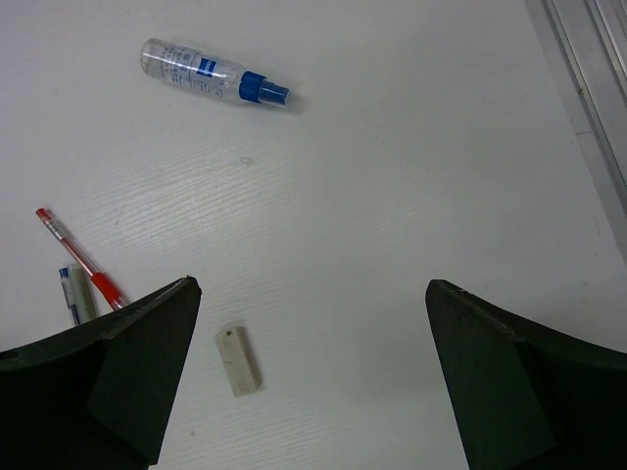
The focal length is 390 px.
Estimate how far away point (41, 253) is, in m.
0.353
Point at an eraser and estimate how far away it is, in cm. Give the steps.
Location: (240, 366)
Edge pixels: (228, 329), (249, 393)
Span in pixels = sqrt((249 - 228)^2 + (393 - 329)^2) = 67 px
Actual span ≈ 5.4 cm
Depth = focal length * actual span / span in pixels = 390 * 5.4 / 67 = 31.4 cm
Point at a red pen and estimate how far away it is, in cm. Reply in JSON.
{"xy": [99, 278], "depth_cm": 33.7}
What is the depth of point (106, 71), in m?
0.352
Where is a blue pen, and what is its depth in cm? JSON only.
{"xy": [64, 271], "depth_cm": 34.3}
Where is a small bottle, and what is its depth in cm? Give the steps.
Location: (186, 68)
Edge pixels: (141, 54), (288, 99)
Span in pixels = sqrt((288 - 141)^2 + (99 - 54)^2) = 154 px
Actual span ≈ 13.0 cm
Depth = focal length * actual span / span in pixels = 390 * 13.0 / 154 = 32.9 cm
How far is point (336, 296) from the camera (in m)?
0.314
